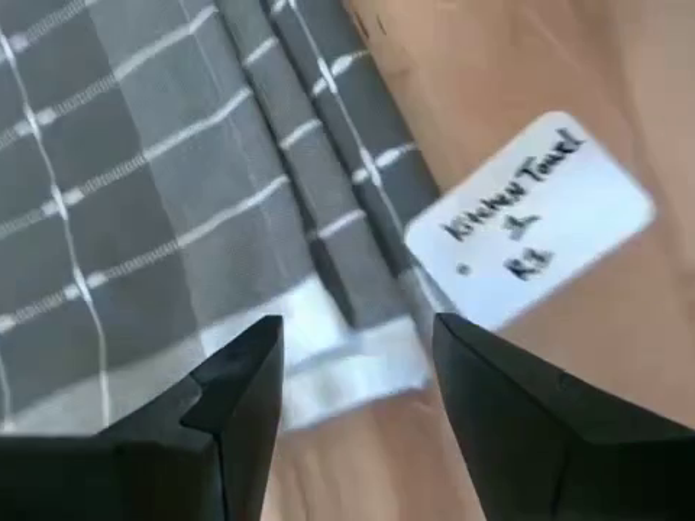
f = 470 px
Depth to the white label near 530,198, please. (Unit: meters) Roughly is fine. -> 0.14 meters.
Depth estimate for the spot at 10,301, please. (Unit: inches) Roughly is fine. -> 6 inches.
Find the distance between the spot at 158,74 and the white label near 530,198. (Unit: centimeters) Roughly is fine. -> 13 centimeters.
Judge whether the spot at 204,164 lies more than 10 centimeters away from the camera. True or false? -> True.
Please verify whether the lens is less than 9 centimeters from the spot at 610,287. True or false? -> False.
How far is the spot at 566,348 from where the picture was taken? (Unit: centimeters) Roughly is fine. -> 13 centimeters.
